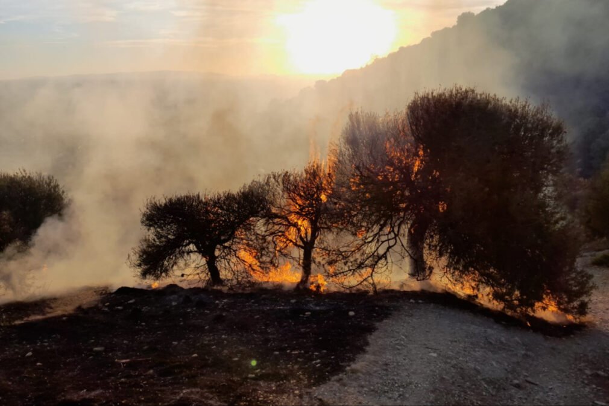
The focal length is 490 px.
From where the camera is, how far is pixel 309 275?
1147 inches

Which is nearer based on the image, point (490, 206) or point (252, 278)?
point (490, 206)

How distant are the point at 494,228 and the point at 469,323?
4.94m

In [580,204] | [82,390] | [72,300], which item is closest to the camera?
[82,390]

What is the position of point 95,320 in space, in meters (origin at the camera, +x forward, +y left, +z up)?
(24.12, 10.35, -5.82)

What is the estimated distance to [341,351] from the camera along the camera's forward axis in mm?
18375

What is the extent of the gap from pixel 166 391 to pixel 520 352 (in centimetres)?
1357

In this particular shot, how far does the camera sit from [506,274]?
2323cm

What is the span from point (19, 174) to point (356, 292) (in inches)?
1330

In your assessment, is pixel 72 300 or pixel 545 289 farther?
pixel 72 300

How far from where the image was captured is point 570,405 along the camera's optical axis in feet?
51.5

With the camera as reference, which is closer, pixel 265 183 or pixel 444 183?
pixel 444 183

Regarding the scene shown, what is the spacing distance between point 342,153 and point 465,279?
31.4ft

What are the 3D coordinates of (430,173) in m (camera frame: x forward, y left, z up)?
(24.86, -6.45, 1.51)

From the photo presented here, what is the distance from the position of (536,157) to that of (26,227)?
33437mm

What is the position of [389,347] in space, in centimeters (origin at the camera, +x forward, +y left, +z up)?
(1875, -326, -557)

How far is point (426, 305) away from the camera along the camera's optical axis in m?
23.9

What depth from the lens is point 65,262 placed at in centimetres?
4194

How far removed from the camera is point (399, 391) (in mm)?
15477

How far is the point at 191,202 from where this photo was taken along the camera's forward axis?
3058 cm

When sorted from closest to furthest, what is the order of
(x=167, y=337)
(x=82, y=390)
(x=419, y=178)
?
(x=82, y=390) → (x=167, y=337) → (x=419, y=178)

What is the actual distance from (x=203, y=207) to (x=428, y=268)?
550 inches

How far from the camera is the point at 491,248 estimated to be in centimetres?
2323
